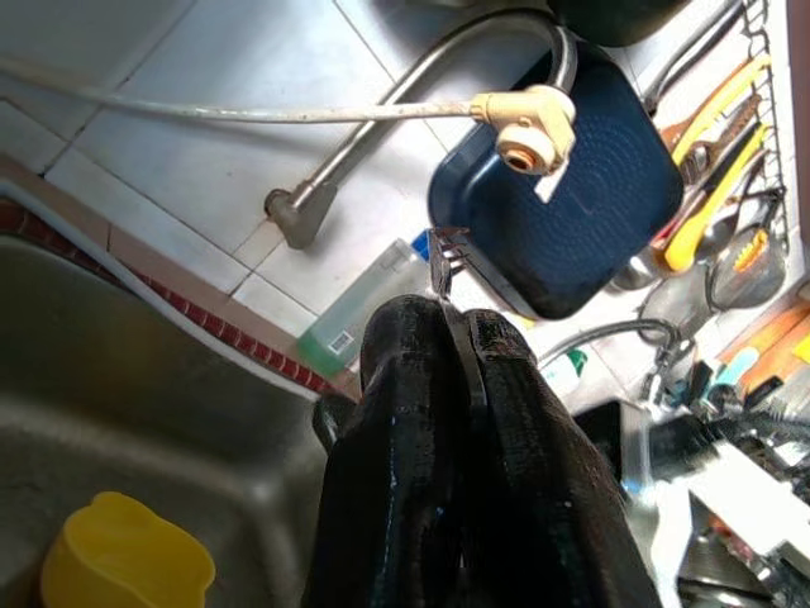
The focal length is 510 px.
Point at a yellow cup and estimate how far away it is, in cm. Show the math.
Pixel: (125, 557)
Opposite edges: (49, 549), (208, 549)
Size in the image = 208 - 49 = 159 px
Actual size: about 10.6 cm
Depth = focal length * actual size / size in the image = 510 * 10.6 / 159 = 34.0 cm
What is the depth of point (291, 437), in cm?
54.0
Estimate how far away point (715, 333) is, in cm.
100.1
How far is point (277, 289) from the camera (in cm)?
56.2
